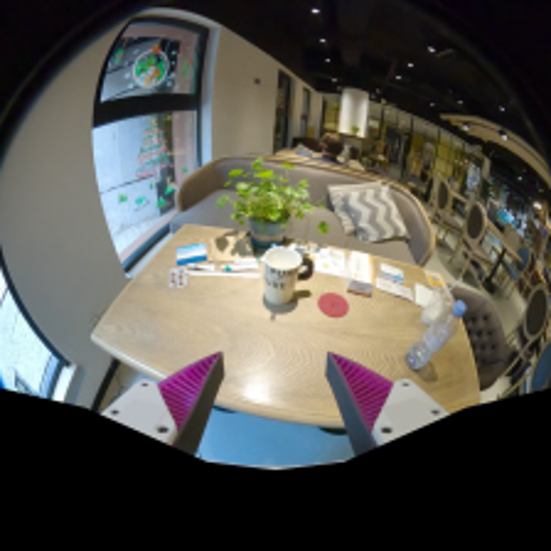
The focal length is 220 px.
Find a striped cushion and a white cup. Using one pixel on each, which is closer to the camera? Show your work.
Striped cushion: at (375, 215), depth ≈ 128.6 cm
White cup: at (279, 259), depth ≈ 55.1 cm
Depths: 55.1 < 128.6
Answer: white cup
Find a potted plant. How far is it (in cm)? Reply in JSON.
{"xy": [266, 200], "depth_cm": 64.8}
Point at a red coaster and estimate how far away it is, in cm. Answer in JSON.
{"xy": [330, 306], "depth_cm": 58.3}
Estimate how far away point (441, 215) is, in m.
2.27
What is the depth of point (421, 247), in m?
1.17
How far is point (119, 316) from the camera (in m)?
0.48
